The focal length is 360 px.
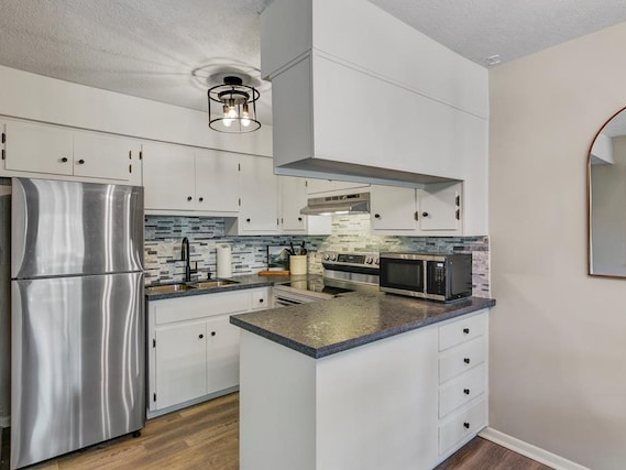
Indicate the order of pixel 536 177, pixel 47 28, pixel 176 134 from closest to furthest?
1. pixel 47 28
2. pixel 536 177
3. pixel 176 134

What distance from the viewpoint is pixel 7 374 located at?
2.06 meters

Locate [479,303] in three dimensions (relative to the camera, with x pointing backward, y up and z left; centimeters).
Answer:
(-232, -44, -108)

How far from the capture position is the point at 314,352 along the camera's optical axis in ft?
4.73

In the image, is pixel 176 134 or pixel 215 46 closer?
pixel 215 46

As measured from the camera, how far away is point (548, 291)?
7.14ft

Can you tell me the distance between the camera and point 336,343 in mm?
1504

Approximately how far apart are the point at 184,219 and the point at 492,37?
277cm

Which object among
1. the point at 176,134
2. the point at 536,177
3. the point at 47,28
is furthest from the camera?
the point at 176,134

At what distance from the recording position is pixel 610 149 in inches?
76.2

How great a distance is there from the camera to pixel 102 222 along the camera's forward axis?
2301 millimetres

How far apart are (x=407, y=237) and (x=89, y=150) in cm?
254

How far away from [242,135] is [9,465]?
2.87 meters

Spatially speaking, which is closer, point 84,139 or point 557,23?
point 557,23

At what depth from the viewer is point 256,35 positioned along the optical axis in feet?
6.41

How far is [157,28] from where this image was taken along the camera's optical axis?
187 centimetres

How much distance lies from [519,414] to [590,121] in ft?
6.01

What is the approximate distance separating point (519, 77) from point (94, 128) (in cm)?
294

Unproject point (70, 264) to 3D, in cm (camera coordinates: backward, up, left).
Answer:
(-219, -18, 148)

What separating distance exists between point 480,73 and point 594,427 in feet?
7.32

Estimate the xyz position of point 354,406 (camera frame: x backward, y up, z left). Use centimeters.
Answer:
(-162, -78, -19)

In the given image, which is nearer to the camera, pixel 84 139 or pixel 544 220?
pixel 544 220

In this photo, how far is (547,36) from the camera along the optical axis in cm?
200
